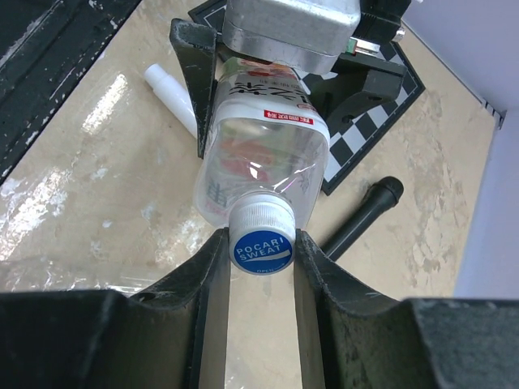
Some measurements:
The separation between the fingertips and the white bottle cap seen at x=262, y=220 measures 2cm.
